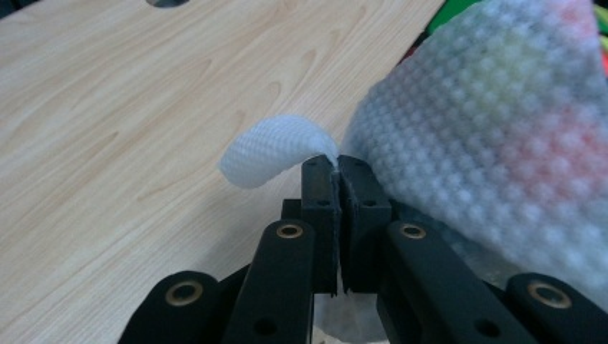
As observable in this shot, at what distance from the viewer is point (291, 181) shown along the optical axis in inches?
8.51

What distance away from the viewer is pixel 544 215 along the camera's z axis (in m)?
0.068

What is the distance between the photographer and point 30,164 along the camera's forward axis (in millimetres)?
218

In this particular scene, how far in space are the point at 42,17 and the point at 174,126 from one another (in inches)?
7.64

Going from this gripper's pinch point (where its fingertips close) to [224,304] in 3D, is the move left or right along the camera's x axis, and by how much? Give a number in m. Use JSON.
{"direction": "left", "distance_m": 0.026}

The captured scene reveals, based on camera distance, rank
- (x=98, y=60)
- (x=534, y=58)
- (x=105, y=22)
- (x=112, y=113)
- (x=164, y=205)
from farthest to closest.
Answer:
(x=105, y=22)
(x=98, y=60)
(x=112, y=113)
(x=164, y=205)
(x=534, y=58)

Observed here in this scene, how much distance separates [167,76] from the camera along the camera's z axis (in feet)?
0.853

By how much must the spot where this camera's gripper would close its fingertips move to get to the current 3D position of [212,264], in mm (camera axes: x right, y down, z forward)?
(-65, 50, 76)

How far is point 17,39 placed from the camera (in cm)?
27.8

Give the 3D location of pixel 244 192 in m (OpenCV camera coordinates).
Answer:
(-0.039, 0.014, 0.211)

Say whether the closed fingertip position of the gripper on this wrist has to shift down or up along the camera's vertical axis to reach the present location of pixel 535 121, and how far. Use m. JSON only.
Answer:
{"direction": "up", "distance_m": 0.020}

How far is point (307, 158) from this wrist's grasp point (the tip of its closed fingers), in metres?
0.018

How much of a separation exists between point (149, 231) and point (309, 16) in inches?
9.43

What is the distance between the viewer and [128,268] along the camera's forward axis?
0.186 metres

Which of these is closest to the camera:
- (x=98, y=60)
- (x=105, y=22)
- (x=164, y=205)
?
(x=164, y=205)

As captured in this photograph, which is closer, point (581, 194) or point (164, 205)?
point (581, 194)

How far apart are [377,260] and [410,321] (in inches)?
0.72

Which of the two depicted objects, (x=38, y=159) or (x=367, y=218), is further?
(x=38, y=159)

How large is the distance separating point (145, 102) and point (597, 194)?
268 millimetres

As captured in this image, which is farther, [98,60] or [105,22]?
[105,22]

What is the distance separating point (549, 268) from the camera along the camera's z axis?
6.6 centimetres

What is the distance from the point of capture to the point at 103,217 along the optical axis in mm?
201

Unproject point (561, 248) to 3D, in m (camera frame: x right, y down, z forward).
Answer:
(0.055, 0.016, 0.065)

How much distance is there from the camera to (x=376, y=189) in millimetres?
86

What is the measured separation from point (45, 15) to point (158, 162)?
0.215 m

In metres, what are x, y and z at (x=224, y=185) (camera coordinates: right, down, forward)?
(-0.054, 0.010, 0.213)

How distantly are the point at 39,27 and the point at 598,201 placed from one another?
402mm
